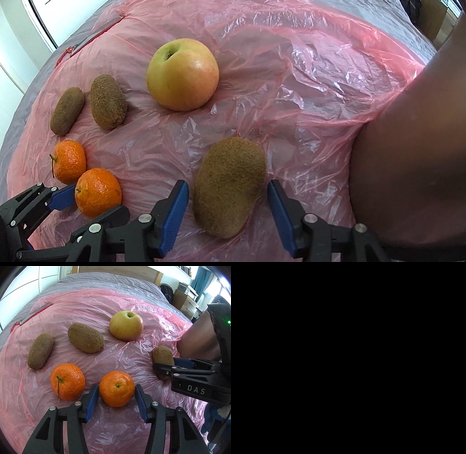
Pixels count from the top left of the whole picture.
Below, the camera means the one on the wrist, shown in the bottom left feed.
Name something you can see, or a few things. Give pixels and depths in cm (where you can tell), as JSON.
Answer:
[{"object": "pink plastic sheet", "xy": [115, 306], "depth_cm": 21.1}, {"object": "mandarin", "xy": [116, 388], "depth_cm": 9.3}, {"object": "backpack", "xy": [167, 293]}, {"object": "yellow-green apple", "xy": [126, 325], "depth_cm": 15.1}, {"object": "red zip strip", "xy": [31, 315]}]

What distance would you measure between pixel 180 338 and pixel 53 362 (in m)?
0.329

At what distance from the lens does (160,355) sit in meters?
0.150

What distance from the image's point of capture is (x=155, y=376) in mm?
146

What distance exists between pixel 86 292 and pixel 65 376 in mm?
332

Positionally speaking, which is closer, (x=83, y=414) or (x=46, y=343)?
(x=83, y=414)

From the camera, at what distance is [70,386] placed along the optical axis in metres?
0.089

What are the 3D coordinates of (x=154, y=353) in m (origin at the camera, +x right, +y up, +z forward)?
(0.074, 0.019, 0.158)

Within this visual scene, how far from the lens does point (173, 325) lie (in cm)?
26.2

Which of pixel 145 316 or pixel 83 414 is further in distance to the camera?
pixel 145 316

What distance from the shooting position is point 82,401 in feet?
0.256

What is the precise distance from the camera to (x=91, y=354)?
5.48 inches

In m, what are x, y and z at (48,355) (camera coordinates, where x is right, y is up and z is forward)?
(-0.118, 0.015, 0.123)

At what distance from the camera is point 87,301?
0.210 meters

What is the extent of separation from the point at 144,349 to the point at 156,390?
0.079 metres

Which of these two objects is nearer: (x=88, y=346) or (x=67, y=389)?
(x=67, y=389)

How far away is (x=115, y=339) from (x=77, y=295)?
9.97 inches

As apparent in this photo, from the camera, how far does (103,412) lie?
0.101 metres
